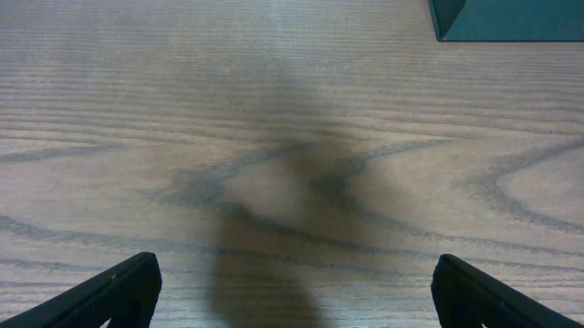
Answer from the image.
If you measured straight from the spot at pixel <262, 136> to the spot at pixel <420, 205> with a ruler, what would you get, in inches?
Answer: Somewhere around 4.8 in.
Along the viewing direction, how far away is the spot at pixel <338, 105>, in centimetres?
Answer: Looks like 23.2 cm.
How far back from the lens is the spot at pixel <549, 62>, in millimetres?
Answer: Somewhere near 248 mm.
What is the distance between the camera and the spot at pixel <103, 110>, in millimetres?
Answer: Approximately 228 mm.
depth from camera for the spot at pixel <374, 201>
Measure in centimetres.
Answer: Estimated at 20.5 cm.
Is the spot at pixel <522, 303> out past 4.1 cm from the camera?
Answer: yes
